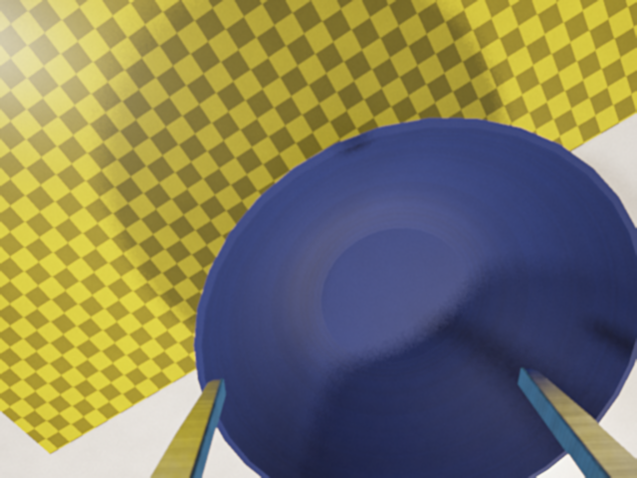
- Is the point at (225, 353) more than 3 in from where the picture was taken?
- Yep.
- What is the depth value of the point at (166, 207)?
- The distance from the camera to the point at (166, 207) comes out to 7.4 in.
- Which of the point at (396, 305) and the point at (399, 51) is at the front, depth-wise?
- Looking at the point at (396, 305) and the point at (399, 51), the camera sits closer to the point at (399, 51).
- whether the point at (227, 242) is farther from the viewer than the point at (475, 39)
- Nope.
